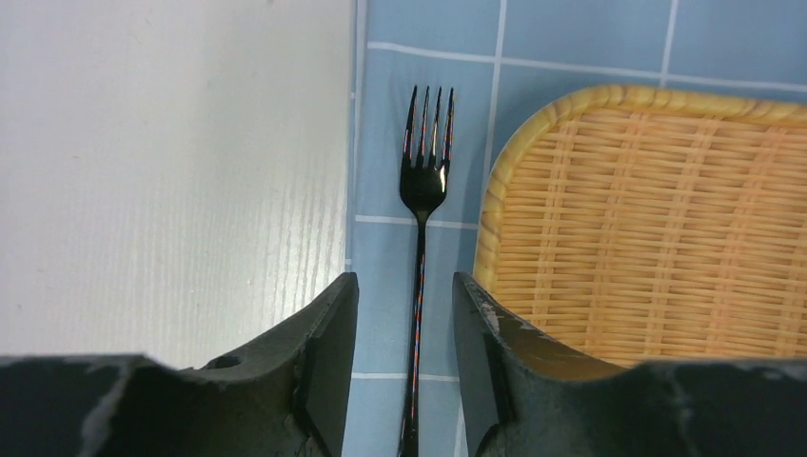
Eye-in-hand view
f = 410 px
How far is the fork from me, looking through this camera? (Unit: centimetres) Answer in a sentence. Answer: Seen from the camera, the fork lies at a depth of 20.3 centimeters.
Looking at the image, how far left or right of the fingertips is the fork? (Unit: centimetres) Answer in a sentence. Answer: The side offset from the fingertips to the fork works out to 1.0 centimeters to the right.
